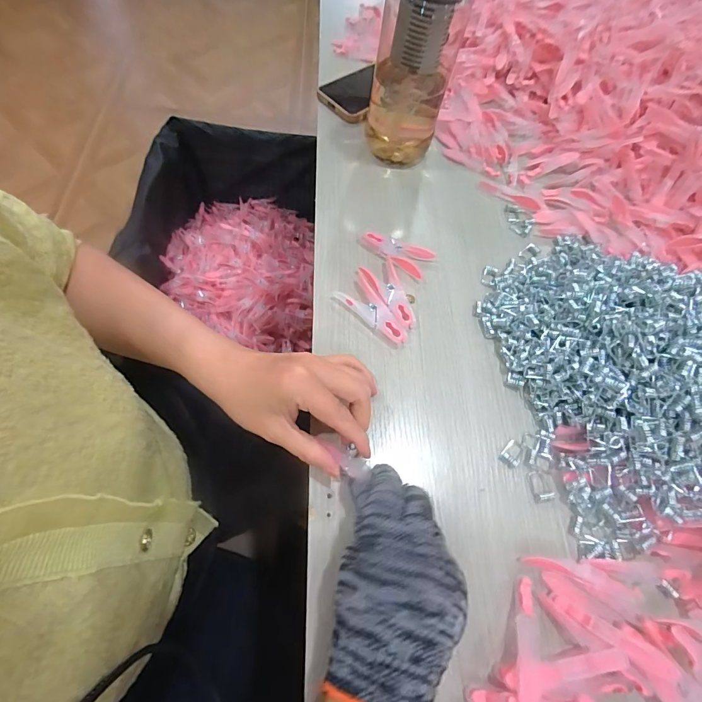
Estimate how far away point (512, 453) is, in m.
0.306
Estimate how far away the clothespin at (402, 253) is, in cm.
38.9
